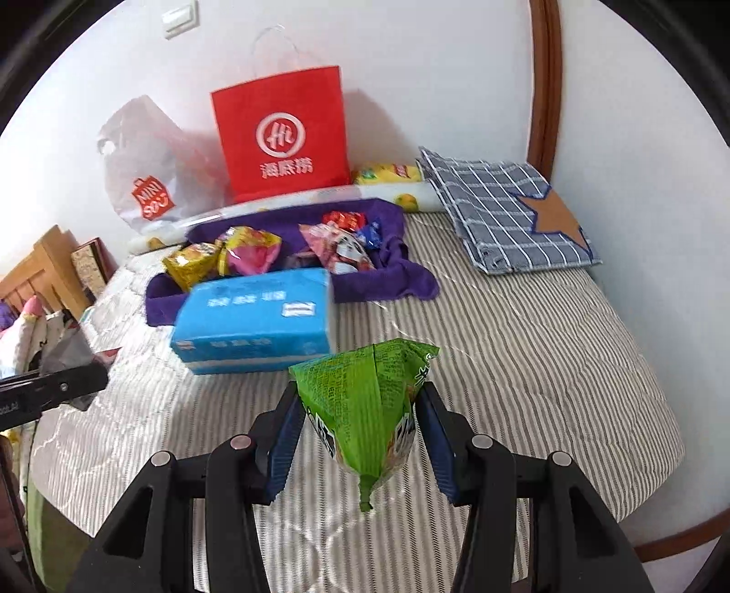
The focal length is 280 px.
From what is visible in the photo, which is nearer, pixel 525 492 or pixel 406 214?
pixel 525 492

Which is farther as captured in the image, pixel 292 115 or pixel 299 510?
pixel 292 115

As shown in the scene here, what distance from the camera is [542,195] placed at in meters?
0.420

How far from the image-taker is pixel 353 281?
0.300 metres

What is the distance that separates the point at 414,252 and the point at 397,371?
314 mm

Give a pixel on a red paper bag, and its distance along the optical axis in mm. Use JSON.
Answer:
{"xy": [281, 137], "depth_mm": 399}

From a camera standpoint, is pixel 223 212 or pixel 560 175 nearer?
pixel 223 212

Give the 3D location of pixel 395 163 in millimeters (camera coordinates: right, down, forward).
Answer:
(79, -340, 557)

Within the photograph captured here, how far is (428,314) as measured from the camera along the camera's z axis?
0.992 ft

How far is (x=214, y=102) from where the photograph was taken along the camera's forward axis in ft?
1.071

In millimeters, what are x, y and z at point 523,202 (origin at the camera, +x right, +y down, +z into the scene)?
(297, -209, 421)

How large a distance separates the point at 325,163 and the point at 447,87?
1.073 ft

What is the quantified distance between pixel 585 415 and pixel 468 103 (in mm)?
617

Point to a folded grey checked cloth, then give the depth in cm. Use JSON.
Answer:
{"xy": [507, 212], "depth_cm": 40.0}

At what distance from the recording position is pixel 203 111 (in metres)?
0.413

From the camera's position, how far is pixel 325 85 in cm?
33.1

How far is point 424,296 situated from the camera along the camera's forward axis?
1.032 feet

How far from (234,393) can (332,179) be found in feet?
1.293

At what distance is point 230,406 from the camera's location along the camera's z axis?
23.1cm

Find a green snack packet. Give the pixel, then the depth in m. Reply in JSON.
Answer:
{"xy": [365, 402], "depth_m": 0.091}
